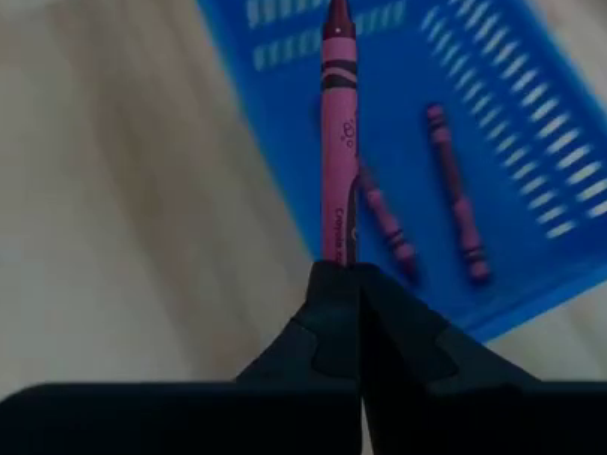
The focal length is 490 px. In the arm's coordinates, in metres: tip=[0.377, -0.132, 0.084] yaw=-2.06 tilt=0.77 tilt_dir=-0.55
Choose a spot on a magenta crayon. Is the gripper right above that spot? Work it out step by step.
Magenta crayon: pixel (337, 121)
Where the gripper would land: (326, 337)
Offset right in the picture ≈ -0.005 m (as if seen from straight overhead; perspective puts the point's pixel right of the landing spot)
Offset up in the picture ≈ 0.033 m
Picture right, in the arm's axes = (cos(yaw), sin(yaw)) = (cos(-2.06), sin(-2.06)) = (-0.470, -0.883)
Picture up, in the arm's axes = (-sin(yaw), cos(yaw)) = (0.883, -0.470)
Move = offset right × picture right + offset up × picture up = -0.005 × (-0.470, -0.883) + 0.033 × (0.883, -0.470) = (0.031, -0.011) m
Goal = tip + move = (0.377, -0.132) + (0.031, -0.011) = (0.408, -0.143) m
Distance to move = √(0.031² + (-0.011)²) = 0.033 m
Lined up (within 0.02 m)? 0.033 ≥ 0.02, so no
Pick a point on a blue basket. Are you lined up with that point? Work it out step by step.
Blue basket: pixel (532, 166)
Where the gripper would land: (326, 337)
Offset right in the picture ≈ 0.084 m
Offset up in the picture ≈ 0.065 m
Picture right, in the arm's axes = (cos(yaw), sin(yaw)) = (cos(-2.06), sin(-2.06)) = (-0.470, -0.883)
Picture up, in the arm's axes = (-sin(yaw), cos(yaw)) = (0.883, -0.470)
Move = offset right × picture right + offset up × picture up = 0.084 × (-0.470, -0.883) + 0.065 × (0.883, -0.470) = (0.018, -0.105) m
Goal = tip + move = (0.377, -0.132) + (0.018, -0.105) = (0.395, -0.237) m
Distance to move = √(0.018² + (-0.105)²) = 0.107 m
Lined up (within 0.02 m)? 0.107 ≥ 0.02, so no
